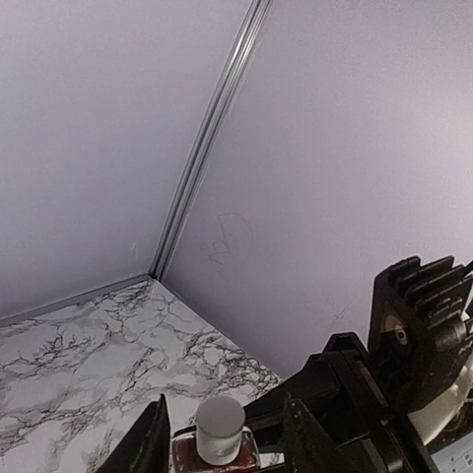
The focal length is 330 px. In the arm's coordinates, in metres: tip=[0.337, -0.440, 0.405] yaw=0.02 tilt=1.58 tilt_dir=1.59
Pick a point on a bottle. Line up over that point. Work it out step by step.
Bottle: at (219, 427)
Where the gripper would land: (221, 422)
Gap right in the picture ≈ 0.000 m
Gap up in the picture ≈ -0.001 m
Picture right, in the arm's axes = (cos(yaw), sin(yaw)) = (cos(0.02), sin(0.02)) = (1.000, 0.020)
Picture up, in the arm's axes = (-sin(yaw), cos(yaw)) = (-0.020, 1.000)
Move = gap right * picture right + gap up * picture up = 0.000 * (1.000, 0.020) + (-0.001) * (-0.020, 1.000) = (0.000, -0.001) m
New position = tip + move = (0.337, -0.440) + (0.000, -0.001) = (0.337, -0.441) m
Length of the move = sqrt(0.000^2 + (-0.001)^2) = 0.001 m
Lined up before moving (within 0.02 m)? 0.001 < 0.02, so yes
